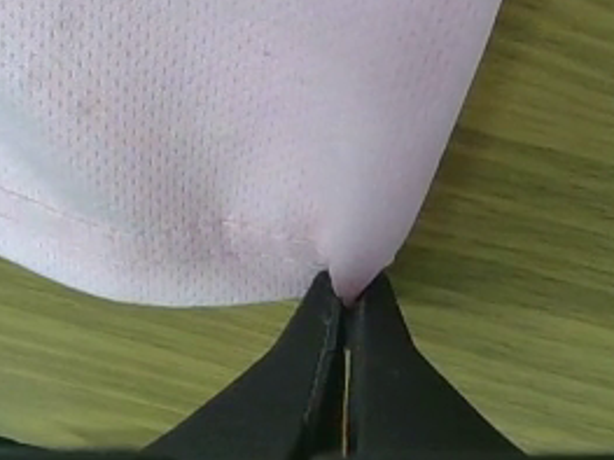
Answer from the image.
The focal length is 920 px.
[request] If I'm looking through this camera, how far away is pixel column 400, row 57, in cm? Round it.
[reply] 11 cm.
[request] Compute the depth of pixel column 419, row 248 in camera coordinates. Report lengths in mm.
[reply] 142 mm.
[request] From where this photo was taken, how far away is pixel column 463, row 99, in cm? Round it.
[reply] 12 cm.
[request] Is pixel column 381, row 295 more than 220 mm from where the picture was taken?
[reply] No.
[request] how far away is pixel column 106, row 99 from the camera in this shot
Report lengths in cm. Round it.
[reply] 12 cm.
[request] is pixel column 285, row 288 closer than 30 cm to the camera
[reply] Yes.
